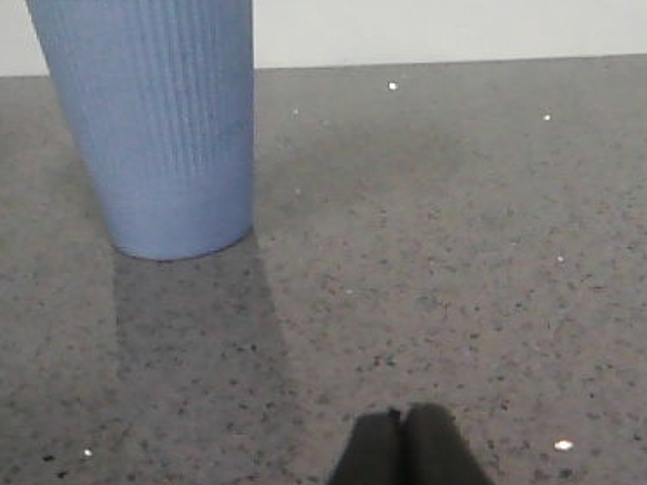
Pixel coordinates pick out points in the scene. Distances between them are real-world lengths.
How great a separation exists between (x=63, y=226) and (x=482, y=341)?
19.1 cm

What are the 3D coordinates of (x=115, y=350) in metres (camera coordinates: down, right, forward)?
(0.034, -0.066, 0.280)

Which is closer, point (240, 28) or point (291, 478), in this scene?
point (291, 478)

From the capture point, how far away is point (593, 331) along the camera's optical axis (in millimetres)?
267

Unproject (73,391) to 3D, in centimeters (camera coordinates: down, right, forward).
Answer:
(4.4, -7.3, 26.1)

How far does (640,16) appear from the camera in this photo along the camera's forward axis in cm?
53.6

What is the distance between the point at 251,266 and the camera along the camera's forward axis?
323 millimetres

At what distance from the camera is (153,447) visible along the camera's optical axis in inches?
9.25

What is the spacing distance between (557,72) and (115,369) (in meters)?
0.357

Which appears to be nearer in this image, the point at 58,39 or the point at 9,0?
the point at 58,39

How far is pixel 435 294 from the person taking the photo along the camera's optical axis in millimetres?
294

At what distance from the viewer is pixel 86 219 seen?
1.221 ft

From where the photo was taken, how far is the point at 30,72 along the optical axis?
582 millimetres

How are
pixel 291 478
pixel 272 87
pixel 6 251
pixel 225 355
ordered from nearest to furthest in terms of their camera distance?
pixel 291 478 → pixel 225 355 → pixel 6 251 → pixel 272 87

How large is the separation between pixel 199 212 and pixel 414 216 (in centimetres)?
9.0

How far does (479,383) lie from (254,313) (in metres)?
0.084

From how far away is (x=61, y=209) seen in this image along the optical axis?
384 millimetres

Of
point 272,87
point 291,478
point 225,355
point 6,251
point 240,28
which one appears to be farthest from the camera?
point 272,87

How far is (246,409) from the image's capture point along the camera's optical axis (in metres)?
0.246

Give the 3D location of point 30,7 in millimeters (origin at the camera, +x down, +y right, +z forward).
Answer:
(-77, -96, 294)

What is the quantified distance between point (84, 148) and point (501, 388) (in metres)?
0.173

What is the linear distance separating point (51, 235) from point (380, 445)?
286mm

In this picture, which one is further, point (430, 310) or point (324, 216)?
point (324, 216)
